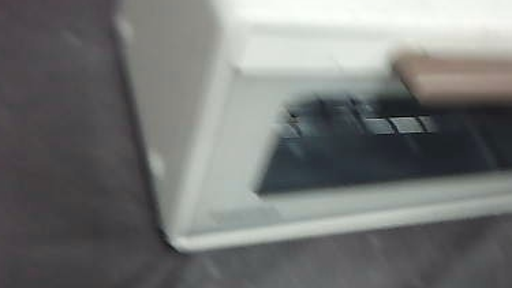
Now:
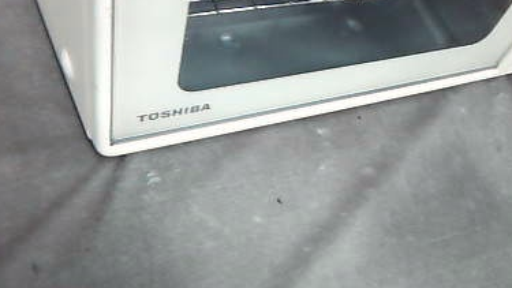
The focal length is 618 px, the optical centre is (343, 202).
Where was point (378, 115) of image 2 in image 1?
[431, 233]
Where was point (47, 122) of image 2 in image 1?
[123, 212]
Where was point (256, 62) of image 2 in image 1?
[322, 173]
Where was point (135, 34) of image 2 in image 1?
[224, 145]
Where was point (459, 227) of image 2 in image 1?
out of view
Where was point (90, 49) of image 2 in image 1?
[182, 155]
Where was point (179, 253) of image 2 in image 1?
out of view
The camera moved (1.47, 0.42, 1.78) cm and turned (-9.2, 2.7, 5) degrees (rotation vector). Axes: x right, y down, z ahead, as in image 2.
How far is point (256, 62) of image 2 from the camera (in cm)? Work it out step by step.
In image 1: (322, 173)
Lens distortion: small
Without the rotation = (322, 173) rotated by (9.2, -2.7, -5) degrees = (285, 75)
Parallax in x = 285 - 256 = 29 px
Pixels from centre = 285 - 343 = -58 px
Depth = (focal length * move right - pixels from centre * move ahead) / parallax = (618 * 1.47 - (-58) * 1.78) / 29 = (908.46 - (-103.24)) / 29 = 1011.7 / 29 = 34.9 cm
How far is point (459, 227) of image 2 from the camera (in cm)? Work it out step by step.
In image 1: out of view, so can't triangulate
Estimated depth ~ 43.5 cm
